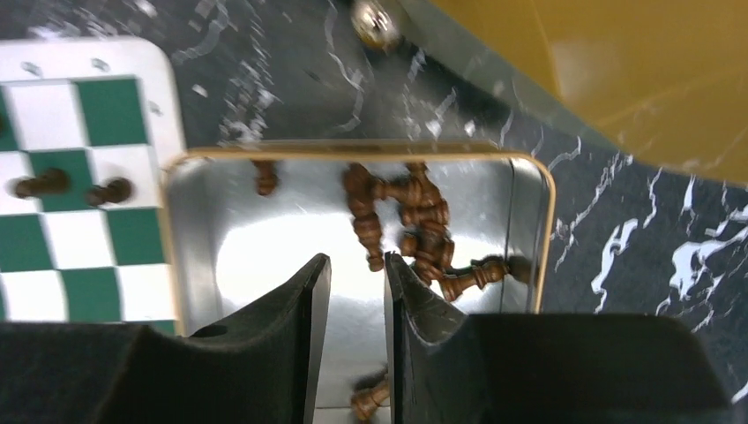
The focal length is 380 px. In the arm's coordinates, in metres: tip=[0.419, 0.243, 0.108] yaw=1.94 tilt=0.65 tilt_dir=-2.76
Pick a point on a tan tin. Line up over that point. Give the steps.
Tan tin: at (190, 222)
Going straight down, the gripper lands at: (360, 220)
Offset right in the picture: about -0.097 m
Offset up in the picture: about 0.000 m
Picture right, in the arm's axes = (cos(yaw), sin(yaw)) = (cos(1.94), sin(1.94)) = (-0.361, 0.933)
Picture up, in the arm's axes = (-sin(yaw), cos(yaw)) = (-0.933, -0.361)
Move = offset right * picture right + offset up * picture up = -0.097 * (-0.361, 0.933) + 0.000 * (-0.933, -0.361) = (0.035, -0.091) m
New position = tip + move = (0.419, 0.243) + (0.035, -0.091) = (0.454, 0.152) m
Length of the move = sqrt(0.035^2 + (-0.091)^2) = 0.097 m
Lined up before the move (within 0.02 m)? 0.097 >= 0.02, so no
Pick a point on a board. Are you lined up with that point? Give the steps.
Board: at (62, 239)
Going straight down, the gripper lands at: (360, 220)
Offset right in the picture: about -0.185 m
Offset up in the picture: about -0.014 m
Picture right, in the arm's axes = (cos(yaw), sin(yaw)) = (cos(1.94), sin(1.94)) = (-0.361, 0.933)
Picture up, in the arm's axes = (-sin(yaw), cos(yaw)) = (-0.933, -0.361)
Move = offset right * picture right + offset up * picture up = -0.185 * (-0.361, 0.933) + (-0.014) * (-0.933, -0.361) = (0.080, -0.168) m
New position = tip + move = (0.419, 0.243) + (0.080, -0.168) = (0.499, 0.075) m
Length of the move = sqrt(0.080^2 + (-0.168)^2) = 0.186 m
Lined up (within 0.02 m)? 0.186 >= 0.02, so no
